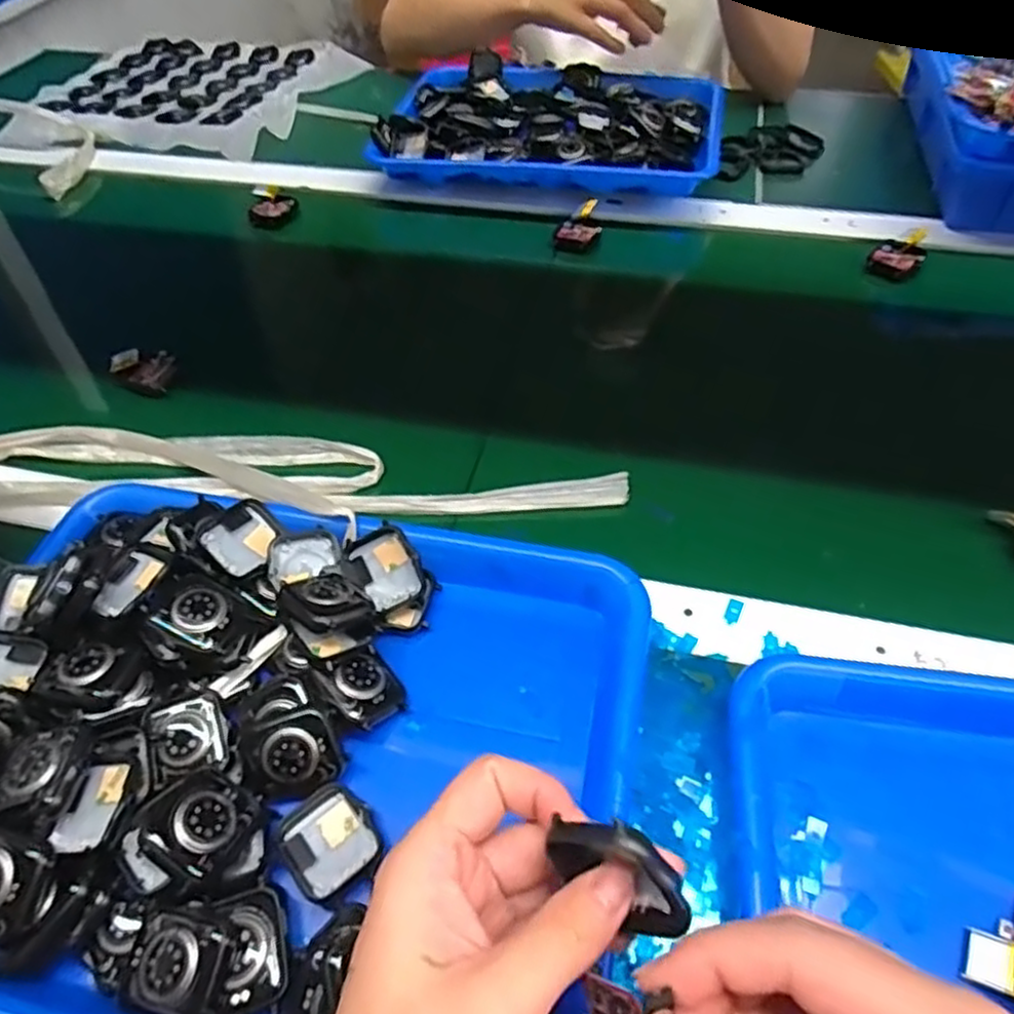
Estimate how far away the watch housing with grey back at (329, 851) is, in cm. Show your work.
Edges: (287, 869), (371, 812)
True span ≈ 4.5 cm
Span in the image = √((371 - 287)² + (869 - 812)²) = 102 px
Focal length ≈ 710 px
Distance from the camera = focal length · true span / span in the image = 710 · 4.5 / 102 = 31.3 cm
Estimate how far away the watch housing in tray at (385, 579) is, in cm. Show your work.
Edges: (364, 536), (421, 626)
True span ≈ 5.7 cm
Span in the image = √((421 - 364)² + (626 - 536)²) = 107 px
Distance from the camera = focal length · true span / span in the image = 710 · 5.7 / 107 = 37.8 cm
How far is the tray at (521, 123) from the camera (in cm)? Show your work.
Edges: (371, 129), (719, 152)
True span ≈ 35.9 cm
Span in the image = √((719 - 371)² + (152 - 129)²) = 349 px
Distance from the camera = focal length · true span / span in the image = 710 · 35.9 / 349 = 73.0 cm
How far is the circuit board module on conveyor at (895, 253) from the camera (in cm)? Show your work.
Edges: (865, 271), (925, 250)
True span ≈ 5.3 cm
Span in the image = √((925 - 865)² + (271 - 250)²) = 64 px
Distance from the camera = focal length · true span / span in the image = 710 · 5.3 / 64 = 58.8 cm
